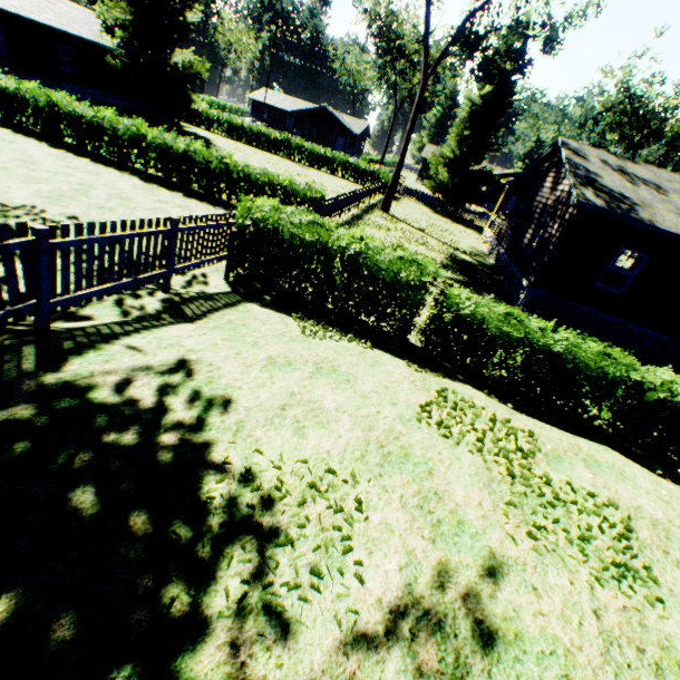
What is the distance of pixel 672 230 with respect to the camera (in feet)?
38.4

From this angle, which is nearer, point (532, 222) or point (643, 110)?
point (532, 222)

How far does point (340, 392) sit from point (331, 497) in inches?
76.0

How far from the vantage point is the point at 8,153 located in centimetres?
1295

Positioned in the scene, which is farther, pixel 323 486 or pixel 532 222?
pixel 532 222

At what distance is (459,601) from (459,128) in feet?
125

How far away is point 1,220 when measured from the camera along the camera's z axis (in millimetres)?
8591

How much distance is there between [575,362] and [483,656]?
22.9 ft

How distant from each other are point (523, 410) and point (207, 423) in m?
7.07

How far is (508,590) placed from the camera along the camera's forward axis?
2.83m

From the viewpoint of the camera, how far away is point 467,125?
34957 mm

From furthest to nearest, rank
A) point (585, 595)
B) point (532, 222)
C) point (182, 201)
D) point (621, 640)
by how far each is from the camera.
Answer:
point (532, 222)
point (182, 201)
point (585, 595)
point (621, 640)

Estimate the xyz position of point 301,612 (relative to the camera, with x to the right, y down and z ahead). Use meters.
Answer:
(-0.25, 1.76, 2.32)

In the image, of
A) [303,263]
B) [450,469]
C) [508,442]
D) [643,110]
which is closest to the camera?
[450,469]

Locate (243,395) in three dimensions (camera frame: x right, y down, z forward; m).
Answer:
(-1.19, 0.68, 4.39)

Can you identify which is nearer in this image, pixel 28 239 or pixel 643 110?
pixel 28 239

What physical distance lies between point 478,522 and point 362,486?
113cm

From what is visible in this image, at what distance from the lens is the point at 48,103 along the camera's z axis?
15642mm

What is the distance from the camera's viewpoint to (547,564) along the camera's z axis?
3.15 metres

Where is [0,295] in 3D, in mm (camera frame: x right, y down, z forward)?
(-3882, -506, 4023)

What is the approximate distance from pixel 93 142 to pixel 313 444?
1891 centimetres

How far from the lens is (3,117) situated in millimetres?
16352

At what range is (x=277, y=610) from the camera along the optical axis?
232 centimetres
